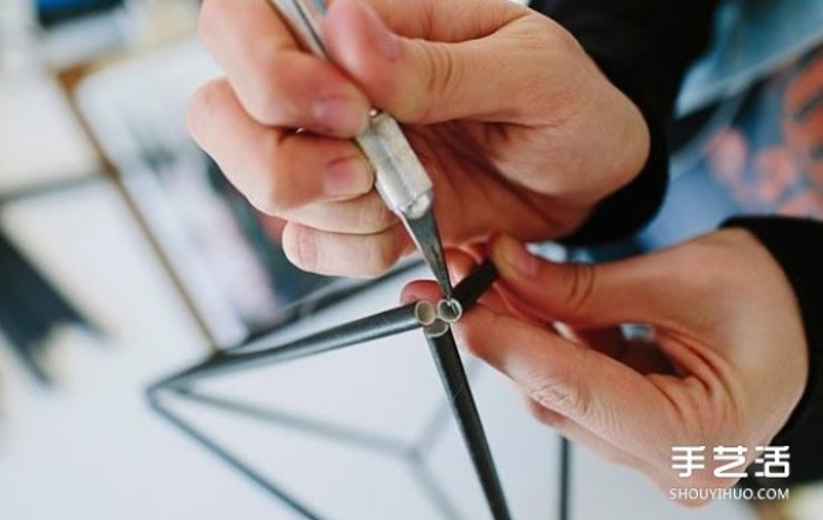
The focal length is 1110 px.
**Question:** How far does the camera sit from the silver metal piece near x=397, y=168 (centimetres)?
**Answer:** About 36.7 centimetres

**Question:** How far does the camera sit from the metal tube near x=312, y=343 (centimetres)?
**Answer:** About 42.6 centimetres

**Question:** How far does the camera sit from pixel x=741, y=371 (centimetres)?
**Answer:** About 47.2 centimetres

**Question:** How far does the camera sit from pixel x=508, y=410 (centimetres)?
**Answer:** About 57.9 centimetres

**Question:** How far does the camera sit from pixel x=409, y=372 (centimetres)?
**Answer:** About 59.6 centimetres

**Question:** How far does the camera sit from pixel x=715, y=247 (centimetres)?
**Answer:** About 50.6 centimetres

